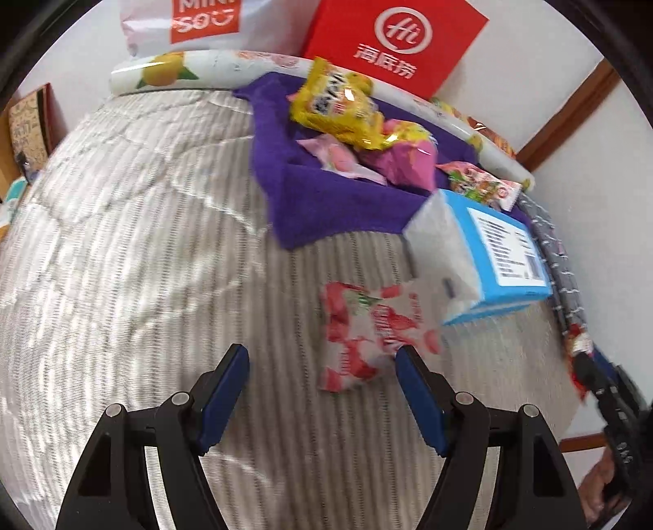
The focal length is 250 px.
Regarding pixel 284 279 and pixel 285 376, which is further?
pixel 284 279

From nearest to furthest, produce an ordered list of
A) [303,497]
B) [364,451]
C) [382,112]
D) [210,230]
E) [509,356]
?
[303,497], [364,451], [210,230], [509,356], [382,112]

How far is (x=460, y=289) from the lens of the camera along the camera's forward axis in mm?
146

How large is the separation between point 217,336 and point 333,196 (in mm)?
109

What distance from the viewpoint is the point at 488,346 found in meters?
0.19

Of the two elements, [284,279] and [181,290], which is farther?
[284,279]

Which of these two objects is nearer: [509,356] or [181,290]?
[181,290]

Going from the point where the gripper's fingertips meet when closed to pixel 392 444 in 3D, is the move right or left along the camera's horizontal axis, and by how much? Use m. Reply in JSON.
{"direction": "right", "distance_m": 0.043}

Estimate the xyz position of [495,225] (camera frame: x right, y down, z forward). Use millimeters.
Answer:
(142, -47, 166)

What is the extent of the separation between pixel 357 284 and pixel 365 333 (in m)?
0.04

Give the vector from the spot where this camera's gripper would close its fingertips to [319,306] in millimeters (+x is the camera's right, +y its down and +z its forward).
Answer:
(-1, -21, 21)

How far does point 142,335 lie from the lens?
10.8cm

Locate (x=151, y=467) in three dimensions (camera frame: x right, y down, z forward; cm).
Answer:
(-8.7, 9.3, 7.9)

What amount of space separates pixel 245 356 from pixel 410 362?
7.6cm

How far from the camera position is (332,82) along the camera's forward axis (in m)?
0.15

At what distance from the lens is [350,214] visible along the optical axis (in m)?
0.17

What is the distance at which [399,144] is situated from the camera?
187mm

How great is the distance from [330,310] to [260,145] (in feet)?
0.37

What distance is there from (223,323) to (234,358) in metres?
0.03

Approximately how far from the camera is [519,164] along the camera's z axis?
403 mm

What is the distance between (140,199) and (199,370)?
129mm

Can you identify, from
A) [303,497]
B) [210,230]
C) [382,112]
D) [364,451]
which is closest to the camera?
[303,497]

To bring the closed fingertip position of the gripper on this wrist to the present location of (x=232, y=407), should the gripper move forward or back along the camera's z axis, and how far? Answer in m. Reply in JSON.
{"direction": "back", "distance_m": 0.042}

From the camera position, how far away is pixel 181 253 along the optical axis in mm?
135

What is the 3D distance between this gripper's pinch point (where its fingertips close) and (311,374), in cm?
1.6

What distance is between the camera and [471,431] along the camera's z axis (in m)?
0.06

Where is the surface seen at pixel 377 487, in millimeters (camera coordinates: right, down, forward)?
(33, 122, 110)
